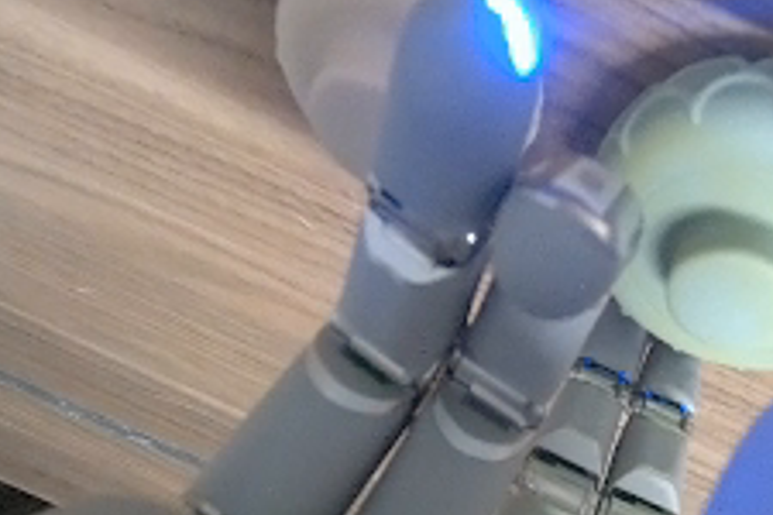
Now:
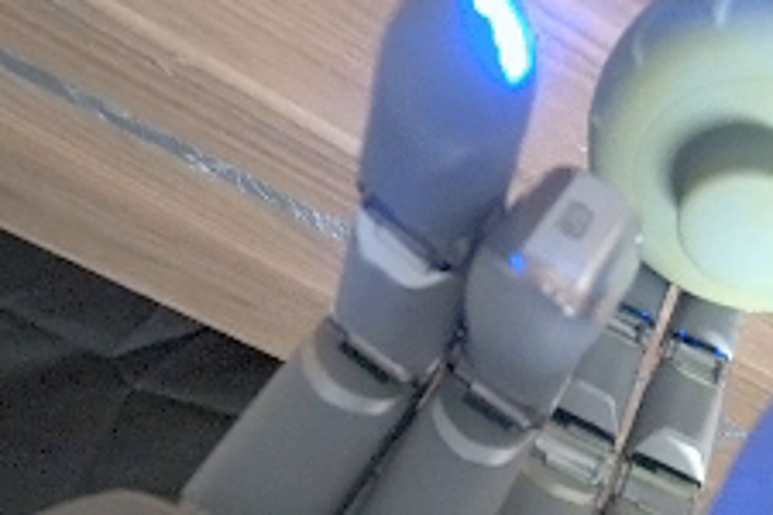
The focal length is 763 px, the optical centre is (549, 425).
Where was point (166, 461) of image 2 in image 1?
out of view
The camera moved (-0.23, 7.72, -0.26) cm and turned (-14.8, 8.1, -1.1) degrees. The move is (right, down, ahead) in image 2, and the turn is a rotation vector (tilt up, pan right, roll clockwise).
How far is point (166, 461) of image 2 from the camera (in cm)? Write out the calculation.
Same point in image 1: out of view, so can't triangulate
Estimated depth ≈ 61.1 cm
